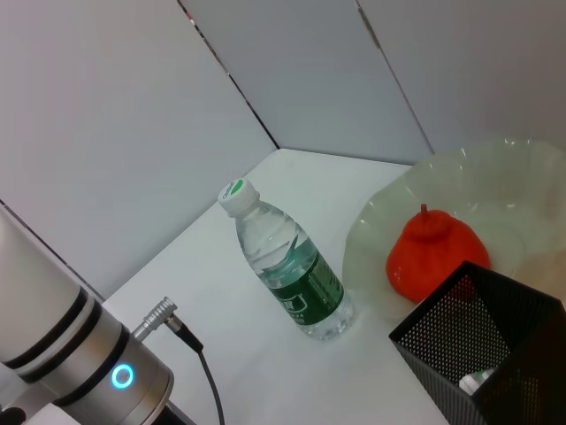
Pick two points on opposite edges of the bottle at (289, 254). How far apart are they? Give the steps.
Real size ≈ 5.8 cm
Endpoints: (259, 277), (310, 239)
Size in pixels = √((310 - 259)² + (277 - 239)²) = 64 px
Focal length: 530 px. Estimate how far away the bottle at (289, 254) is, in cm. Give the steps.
Depth = focal length · real size / size in pixels = 530 · 5.8 / 64 = 48.0 cm
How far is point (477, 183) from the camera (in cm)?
53.5
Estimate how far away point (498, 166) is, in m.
0.52
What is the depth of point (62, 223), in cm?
84.3
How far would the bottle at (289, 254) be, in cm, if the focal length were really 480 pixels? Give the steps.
Depth = focal length · real size / size in pixels = 480 · 5.8 / 64 = 43.5 cm
